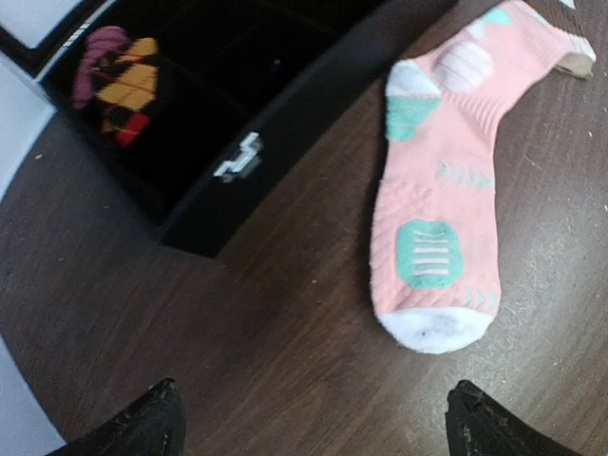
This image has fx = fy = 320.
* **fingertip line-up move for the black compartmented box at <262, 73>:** 4.4cm to the left; 11.2cm up
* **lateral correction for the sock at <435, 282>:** right
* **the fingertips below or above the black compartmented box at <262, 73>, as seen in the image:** below
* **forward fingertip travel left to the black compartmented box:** 21.1cm
